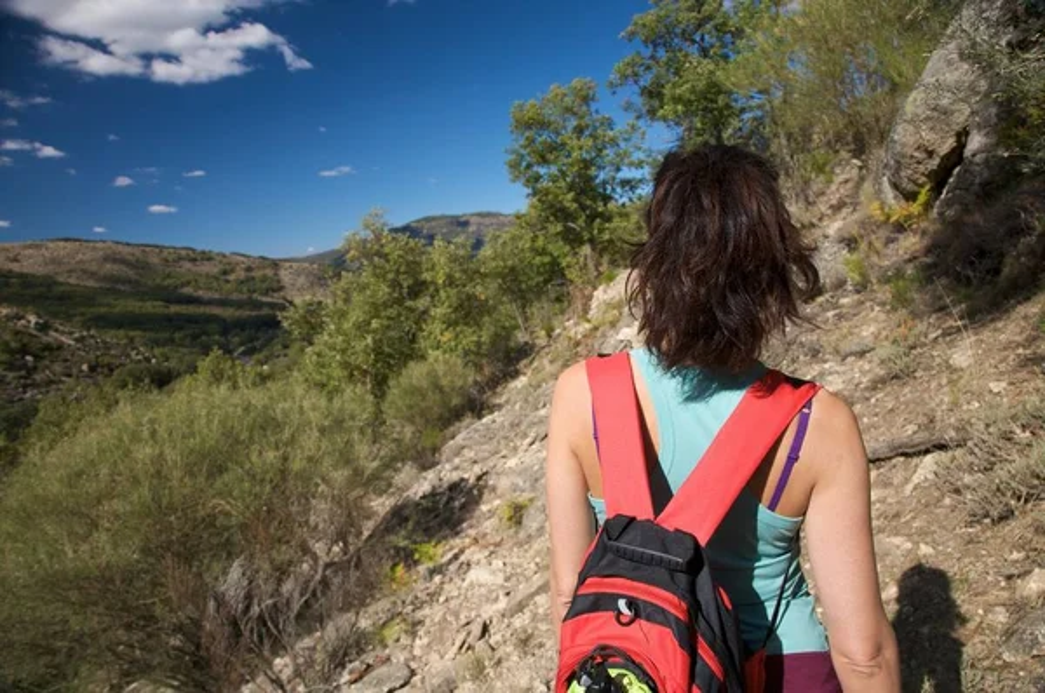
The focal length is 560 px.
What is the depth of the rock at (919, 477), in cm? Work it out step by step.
Edges: (934, 452), (908, 496)
Physical size ≈ 31.2 cm
Size in the image = √((934 − 908)² + (496 − 452)²) = 51 px
Distance from the camera = focal length × physical size ÷ size in the image = 560 × 31.2 ÷ 51 = 342.6 cm
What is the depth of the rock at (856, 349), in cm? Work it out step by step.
Edges: (841, 355), (875, 347)
Physical size ≈ 34.6 cm
Size in the image = √((875 − 841)² + (355 − 347)²) = 35 px
Distance from the camera = focal length × physical size ÷ size in the image = 560 × 34.6 ÷ 35 = 553.6 cm
